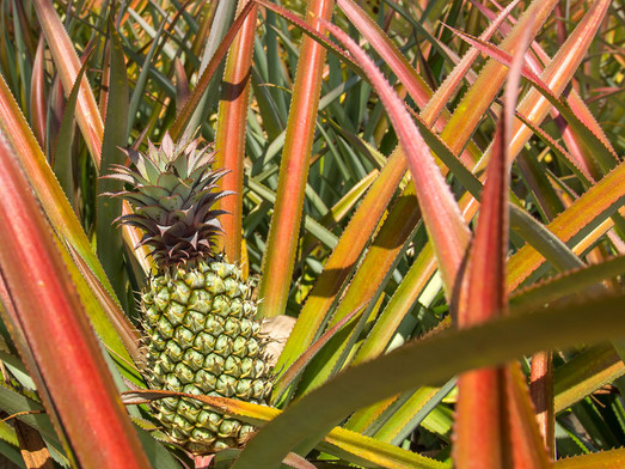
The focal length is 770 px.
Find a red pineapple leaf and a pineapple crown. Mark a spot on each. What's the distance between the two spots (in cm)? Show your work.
Red pineapple leaf: at (302, 111), depth ~ 72.8 cm
Pineapple crown: at (172, 200), depth ~ 60.8 cm
Difference across the image ~ 14.4 cm
Depth difference = 72.8 - 60.8 = 12.0 cm
Distance = sqrt(difference across the image**2 + depth difference**2) = sqrt(14.4**2 + 12.0**2) = 18.7 cm
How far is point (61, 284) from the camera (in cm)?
39.2
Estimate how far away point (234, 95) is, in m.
0.767
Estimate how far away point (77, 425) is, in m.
0.380
